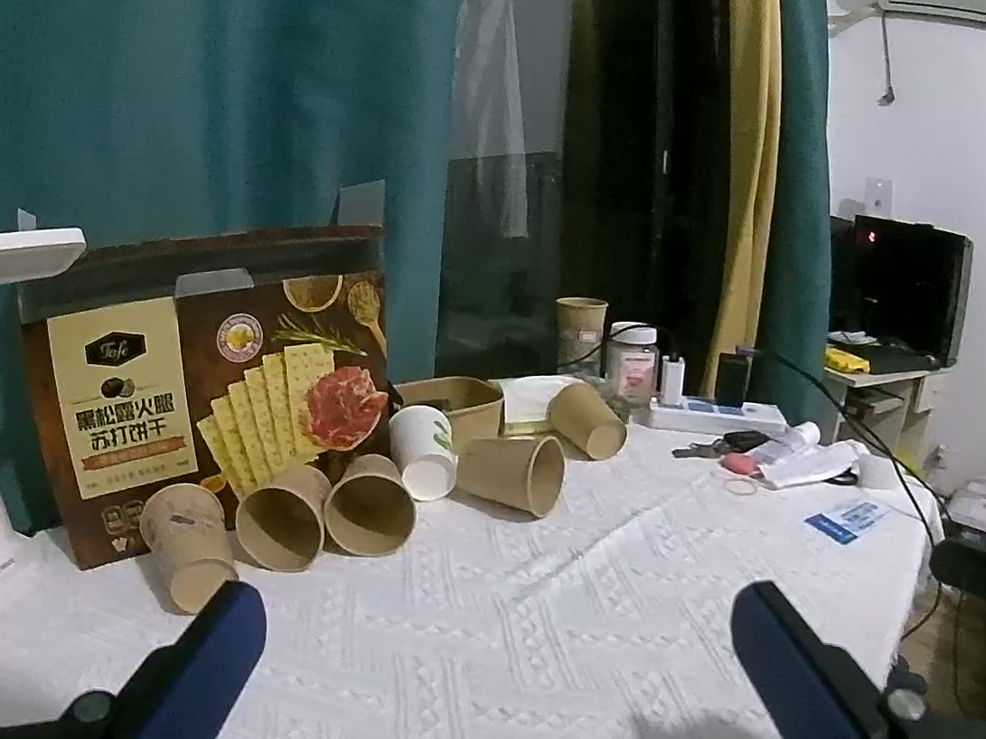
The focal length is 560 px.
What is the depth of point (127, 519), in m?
0.393
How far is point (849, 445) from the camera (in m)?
0.601
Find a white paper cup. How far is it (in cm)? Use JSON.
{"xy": [424, 453], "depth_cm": 51.9}
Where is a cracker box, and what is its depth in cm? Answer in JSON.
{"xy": [205, 388], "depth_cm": 41.5}
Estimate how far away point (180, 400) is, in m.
0.403
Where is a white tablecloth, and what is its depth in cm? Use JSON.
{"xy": [503, 677], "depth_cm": 32.4}
